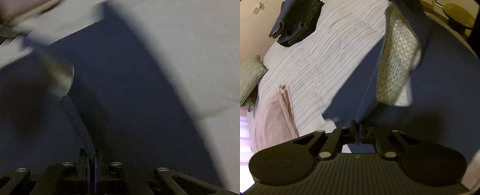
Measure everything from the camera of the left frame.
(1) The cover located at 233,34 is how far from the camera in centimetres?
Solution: Roughly 25.5 centimeters.
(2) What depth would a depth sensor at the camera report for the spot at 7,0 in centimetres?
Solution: Looks like 47.9 centimeters.
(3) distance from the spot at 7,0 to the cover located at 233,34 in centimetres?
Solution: Close to 54.5 centimeters.
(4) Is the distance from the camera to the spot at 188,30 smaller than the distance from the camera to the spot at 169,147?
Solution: Nope
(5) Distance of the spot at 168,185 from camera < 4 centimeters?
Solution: Nope
